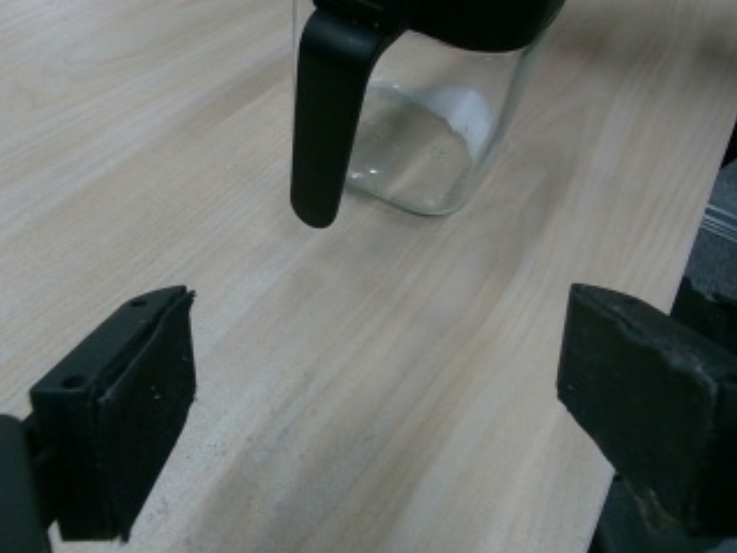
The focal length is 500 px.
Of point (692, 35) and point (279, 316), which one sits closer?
point (279, 316)

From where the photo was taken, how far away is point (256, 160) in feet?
0.635

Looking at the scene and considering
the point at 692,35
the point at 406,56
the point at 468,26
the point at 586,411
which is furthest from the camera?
the point at 692,35

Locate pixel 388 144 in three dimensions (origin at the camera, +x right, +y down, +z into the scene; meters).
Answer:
(0.008, -0.055, 0.207)

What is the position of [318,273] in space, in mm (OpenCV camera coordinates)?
(-17, -1, 166)

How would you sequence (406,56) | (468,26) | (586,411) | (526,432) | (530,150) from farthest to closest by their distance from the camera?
(406,56), (530,150), (526,432), (468,26), (586,411)

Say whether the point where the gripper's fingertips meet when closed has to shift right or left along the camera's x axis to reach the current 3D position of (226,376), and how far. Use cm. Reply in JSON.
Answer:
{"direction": "left", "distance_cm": 4.3}

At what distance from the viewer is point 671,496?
0.073 metres

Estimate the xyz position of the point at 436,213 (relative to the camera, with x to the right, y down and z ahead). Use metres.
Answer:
(0.024, -0.023, 0.181)

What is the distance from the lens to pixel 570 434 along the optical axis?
0.473 ft

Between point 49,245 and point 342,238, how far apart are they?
0.320 ft

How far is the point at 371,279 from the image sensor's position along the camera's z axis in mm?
167

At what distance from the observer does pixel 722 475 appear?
6.8 cm

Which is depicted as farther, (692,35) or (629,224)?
(692,35)

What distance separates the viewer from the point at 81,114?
0.647 ft

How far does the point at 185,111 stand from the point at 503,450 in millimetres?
176

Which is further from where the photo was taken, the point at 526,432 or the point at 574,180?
the point at 574,180

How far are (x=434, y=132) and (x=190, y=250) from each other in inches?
4.51

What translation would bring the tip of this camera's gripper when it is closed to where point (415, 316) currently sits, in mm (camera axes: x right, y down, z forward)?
(12, 5, 47)

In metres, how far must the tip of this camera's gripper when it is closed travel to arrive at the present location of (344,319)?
0.045

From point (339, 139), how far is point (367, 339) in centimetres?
6.1

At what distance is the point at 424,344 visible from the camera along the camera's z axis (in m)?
0.155

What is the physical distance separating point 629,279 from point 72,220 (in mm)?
196

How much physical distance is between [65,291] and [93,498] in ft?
0.353

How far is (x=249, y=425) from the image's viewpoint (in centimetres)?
13.3

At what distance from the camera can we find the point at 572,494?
0.134 m

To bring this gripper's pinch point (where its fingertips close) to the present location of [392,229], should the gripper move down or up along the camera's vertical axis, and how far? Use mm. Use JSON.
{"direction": "up", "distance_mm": 25}
